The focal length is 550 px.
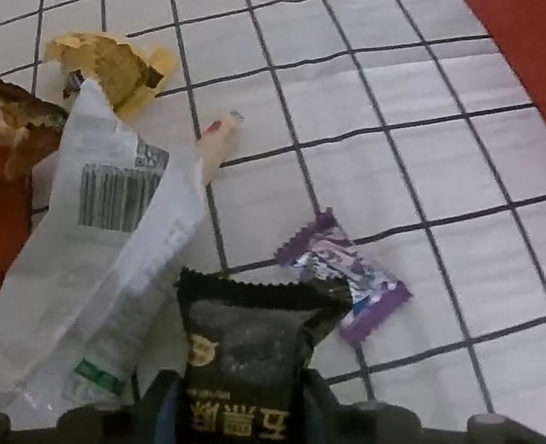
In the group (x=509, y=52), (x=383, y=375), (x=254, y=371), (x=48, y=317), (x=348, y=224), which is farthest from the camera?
(x=509, y=52)

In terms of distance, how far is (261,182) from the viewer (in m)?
0.216

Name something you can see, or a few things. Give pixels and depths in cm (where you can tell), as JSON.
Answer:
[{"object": "purple candy", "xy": [348, 274]}, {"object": "yellow packet", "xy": [110, 65], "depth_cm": 21.7}, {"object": "black snack packet", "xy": [244, 363], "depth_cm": 12.5}]

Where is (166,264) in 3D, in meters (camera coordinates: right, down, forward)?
(-0.033, 0.013, 0.169)

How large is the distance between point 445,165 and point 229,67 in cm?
10.6

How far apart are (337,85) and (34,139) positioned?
5.08 inches

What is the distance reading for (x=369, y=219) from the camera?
0.205 metres

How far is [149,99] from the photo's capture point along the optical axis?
0.789ft

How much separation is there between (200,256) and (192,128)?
0.060m

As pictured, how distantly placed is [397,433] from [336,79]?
185mm

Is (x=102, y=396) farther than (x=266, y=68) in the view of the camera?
No

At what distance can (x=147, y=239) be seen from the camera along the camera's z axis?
0.160m

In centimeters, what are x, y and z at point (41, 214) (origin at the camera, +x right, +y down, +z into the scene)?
(-9.5, -0.4, 21.4)

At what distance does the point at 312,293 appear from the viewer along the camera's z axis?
13.7 centimetres

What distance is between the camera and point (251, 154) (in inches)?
8.79

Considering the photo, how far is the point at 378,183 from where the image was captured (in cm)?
21.3

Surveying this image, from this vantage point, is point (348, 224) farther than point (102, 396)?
Yes

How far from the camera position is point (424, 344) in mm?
180
